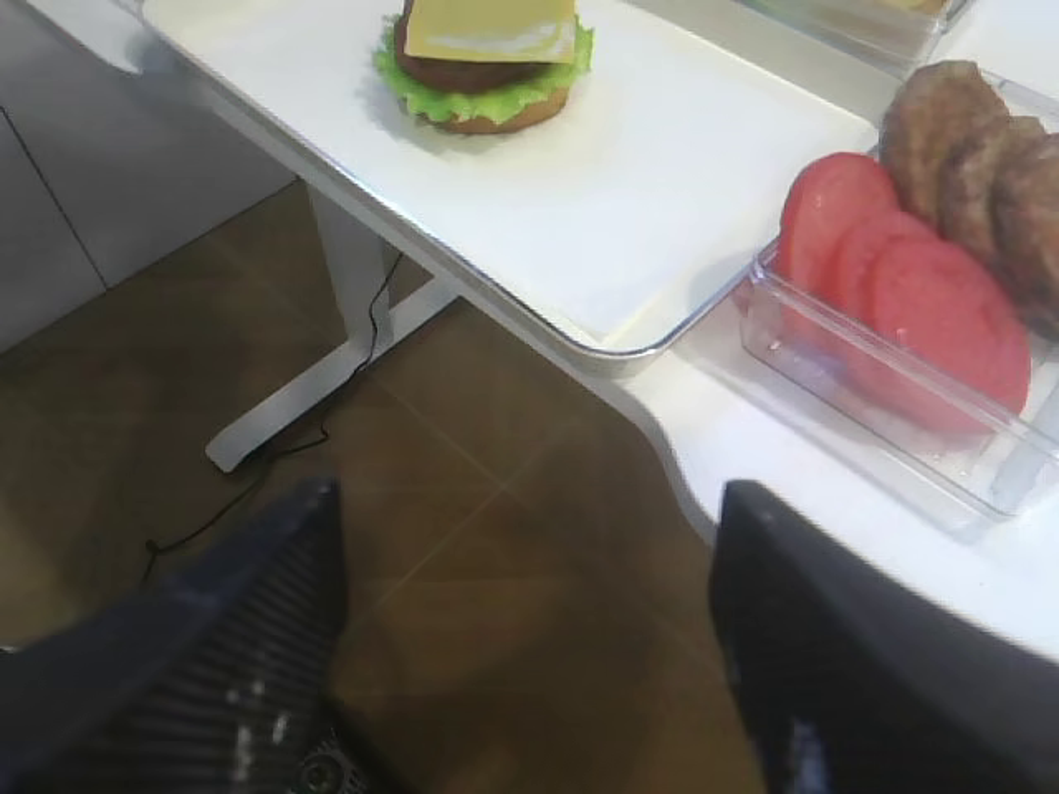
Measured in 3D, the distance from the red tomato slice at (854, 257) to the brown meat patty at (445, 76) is 0.217 meters.
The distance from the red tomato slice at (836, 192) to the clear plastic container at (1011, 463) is 0.121 meters.
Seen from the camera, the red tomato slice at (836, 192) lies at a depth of 0.321 meters.
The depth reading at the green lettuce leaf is 0.404 meters.
